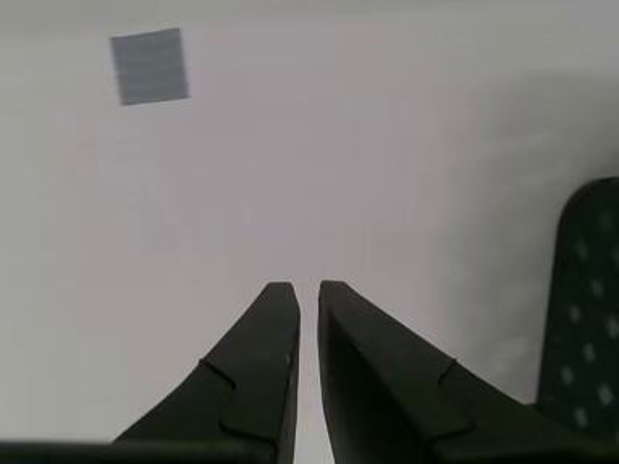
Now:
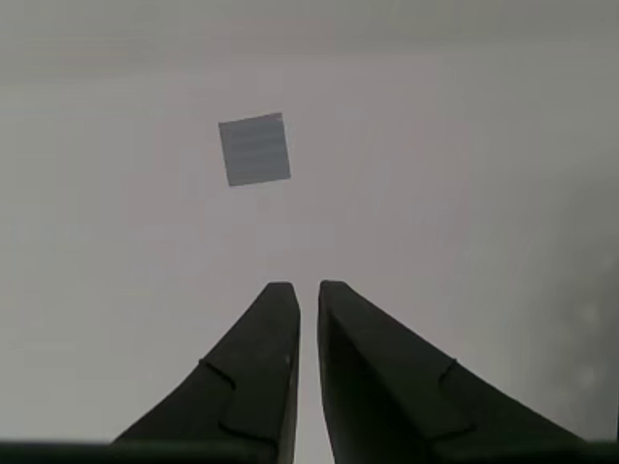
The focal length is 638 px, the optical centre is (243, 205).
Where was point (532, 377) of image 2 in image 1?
[456, 293]
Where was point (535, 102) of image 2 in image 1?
[467, 6]
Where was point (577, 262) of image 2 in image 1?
[507, 176]
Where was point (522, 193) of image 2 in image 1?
[451, 102]
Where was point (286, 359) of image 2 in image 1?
on the gripper
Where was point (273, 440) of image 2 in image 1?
on the gripper
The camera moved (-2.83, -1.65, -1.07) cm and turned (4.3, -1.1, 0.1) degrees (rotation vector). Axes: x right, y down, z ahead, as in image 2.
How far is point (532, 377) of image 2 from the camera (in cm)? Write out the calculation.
Match in image 1: (456, 293)
Lens distortion: small
With the camera's turn undone = (456, 293) rotated by (-4.3, 1.1, -0.1) degrees = (473, 343)
Disparity in x = 473 - 532 = -59 px
Pixels from centre = 473 - 243 = 230 px
Depth = (focal length * move right - pixels from centre * move ahead) / disparity = (638 * (-2.83) - 230 * (-1.07)) / (-59) = (-1805.54 - (-246.1)) / (-59) = -1559.44 / (-59) = 26.4 cm
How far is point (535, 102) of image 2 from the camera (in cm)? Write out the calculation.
Match in image 1: (467, 6)
Lens distortion: small
With the camera's turn undone = (467, 6) rotated by (-4.3, 1.1, -0.1) degrees = (476, 56)
Disparity in x = 476 - 535 = -59 px
Pixels from centre = 476 - 243 = 233 px
Depth = (focal length * move right - pixels from centre * move ahead) / disparity = (638 * (-2.83) - 233 * (-1.07)) / (-59) = (-1805.54 - (-249.31)) / (-59) = -1556.23 / (-59) = 26.4 cm
